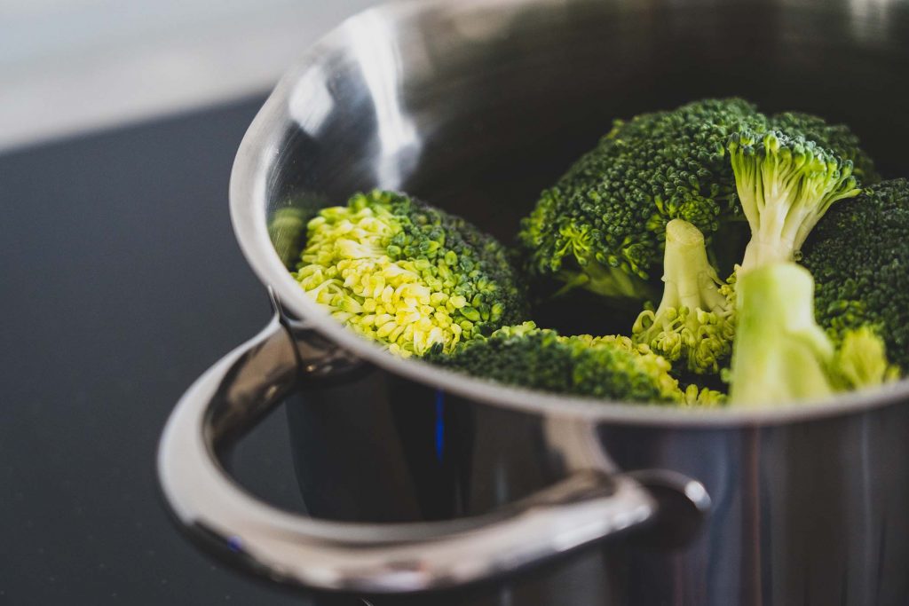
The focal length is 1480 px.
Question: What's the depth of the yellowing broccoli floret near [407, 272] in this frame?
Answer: 29.7 cm

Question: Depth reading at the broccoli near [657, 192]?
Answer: 30.3 cm

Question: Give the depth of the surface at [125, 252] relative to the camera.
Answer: 40.0 cm

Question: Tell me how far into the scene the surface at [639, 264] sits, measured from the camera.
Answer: 30.8 cm

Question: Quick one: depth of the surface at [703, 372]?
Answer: 29.0 cm

